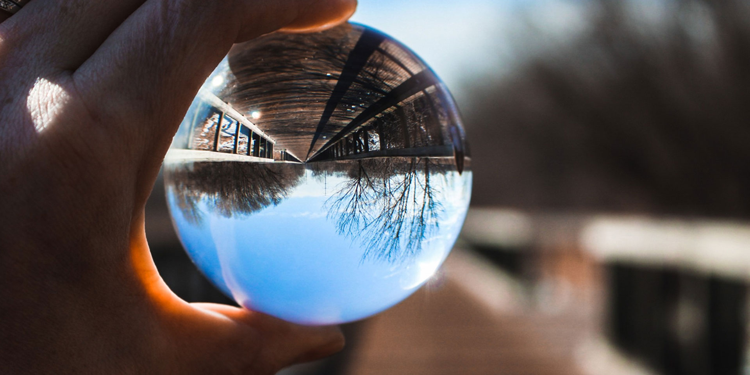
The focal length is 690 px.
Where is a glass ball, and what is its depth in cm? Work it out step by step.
Position in the image: (319, 174)
Endpoints: (184, 246), (454, 104)
Span in the image = √((454 − 184)² + (246 − 104)²) = 305 px
Actual span ≈ 7.9 cm
Depth = focal length × actual span ÷ span in the image = 690 × 7.9 ÷ 305 = 17.9 cm
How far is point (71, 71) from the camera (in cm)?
16.0
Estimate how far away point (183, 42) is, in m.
0.16
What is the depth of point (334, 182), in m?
0.17
